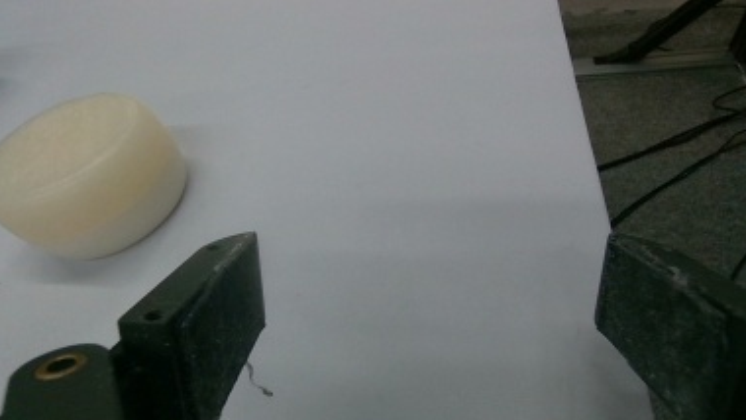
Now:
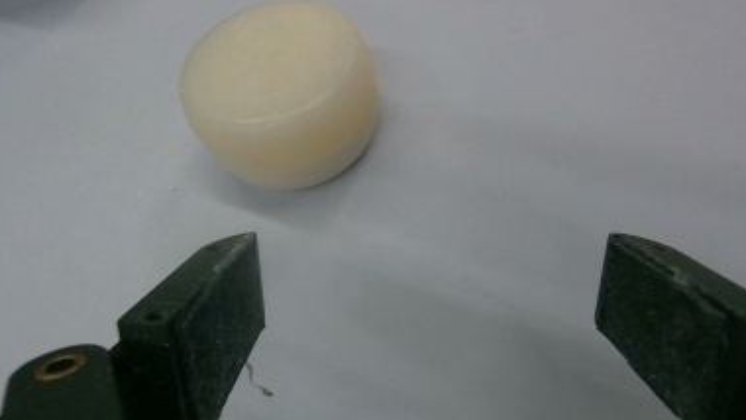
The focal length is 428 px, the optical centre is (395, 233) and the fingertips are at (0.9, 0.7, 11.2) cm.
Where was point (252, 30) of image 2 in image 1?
[47, 123]
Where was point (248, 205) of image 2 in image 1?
[66, 278]
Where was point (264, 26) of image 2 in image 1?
[58, 118]
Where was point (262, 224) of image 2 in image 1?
[79, 291]
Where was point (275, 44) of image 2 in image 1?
[66, 129]
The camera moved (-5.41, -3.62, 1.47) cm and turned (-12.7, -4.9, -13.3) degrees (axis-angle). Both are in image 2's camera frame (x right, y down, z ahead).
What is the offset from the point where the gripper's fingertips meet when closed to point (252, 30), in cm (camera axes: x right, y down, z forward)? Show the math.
Same point in image 1: (47, 123)
Lens distortion: small
Without the rotation = (47, 123) rotated by (12.7, 4.9, 13.3) degrees = (118, -54)
Disparity in x = 118 - 252 = -134 px
Pixels from centre = 118 - 395 = -277 px
Depth = (focal length * move right - pixels from centre * move ahead) / disparity = (428 * (-5.41) - (-277) * 1.47) / (-134) = (-2315.48 - (-407.19)) / (-134) = -1908.29 / (-134) = 14.2 cm
Right of the camera = (x - centre x) * depth / focal length = (252 - 395) * 14.2 / 428 = -4.7 cm
Down from the camera = (y - centre y) * depth / focal length = (30 - 233) * 14.2 / 428 = -6.7 cm
Offset = (right, down, depth) - fingertips = (-4.7, -6.7, 14.2) - (0.9, 0.7, 11.2) = (-5.6, -7.4, 3.0) cm
Between the fingers? no
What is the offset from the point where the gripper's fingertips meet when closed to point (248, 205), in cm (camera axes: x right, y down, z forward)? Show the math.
Same point in image 1: (66, 278)
Lens distortion: small
Without the rotation = (66, 278) rotated by (12.7, 4.9, 13.3) degrees = (124, 114)
Disparity in x = 124 - 248 = -124 px
Pixels from centre = 124 - 395 = -271 px
Depth = (focal length * move right - pixels from centre * move ahead) / disparity = (428 * (-5.41) - (-271) * 1.47) / (-124) = (-2315.48 - (-398.37)) / (-124) = -1917.11 / (-124) = 15.5 cm
Right of the camera = (x - centre x) * depth / focal length = (248 - 395) * 15.5 / 428 = -5.3 cm
Down from the camera = (y - centre y) * depth / focal length = (205 - 233) * 15.5 / 428 = -1.0 cm
Offset = (right, down, depth) - fingertips = (-5.3, -1.0, 15.5) - (0.9, 0.7, 11.2) = (-6.2, -1.7, 4.3) cm
Between the fingers? no
